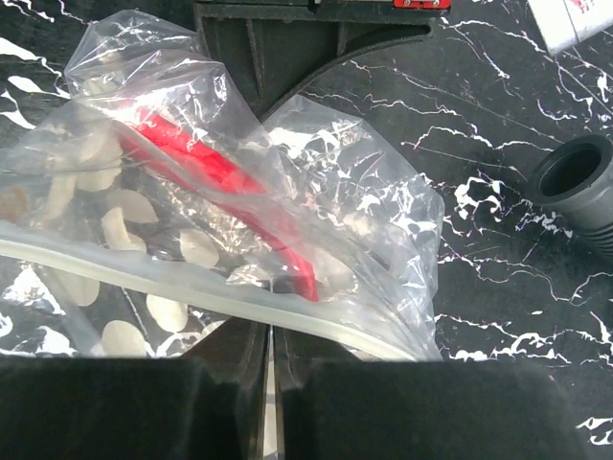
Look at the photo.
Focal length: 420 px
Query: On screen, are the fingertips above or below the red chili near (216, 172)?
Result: Below
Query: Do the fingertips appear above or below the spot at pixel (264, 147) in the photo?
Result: Below
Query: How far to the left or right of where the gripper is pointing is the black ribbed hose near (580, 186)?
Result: Right 18.5 cm
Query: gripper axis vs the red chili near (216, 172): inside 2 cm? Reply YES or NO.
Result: NO
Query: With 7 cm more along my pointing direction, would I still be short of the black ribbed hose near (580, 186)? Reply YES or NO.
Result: YES
